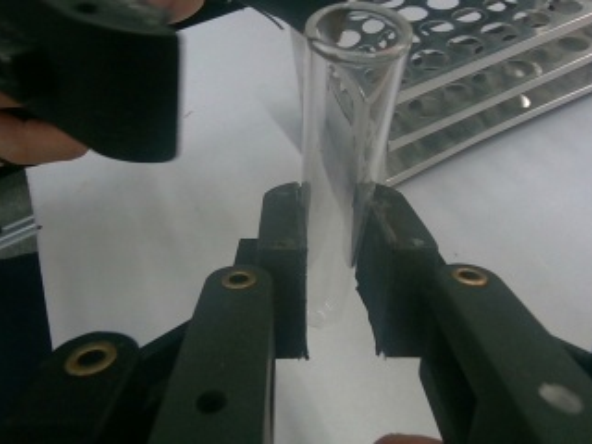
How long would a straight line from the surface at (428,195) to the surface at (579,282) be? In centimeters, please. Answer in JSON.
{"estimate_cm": 9.0}

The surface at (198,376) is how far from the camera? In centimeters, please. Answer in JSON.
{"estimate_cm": 5.2}

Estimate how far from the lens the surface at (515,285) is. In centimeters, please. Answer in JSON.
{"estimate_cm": 20.2}

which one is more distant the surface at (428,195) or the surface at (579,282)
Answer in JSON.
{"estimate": "surface at (428,195)"}

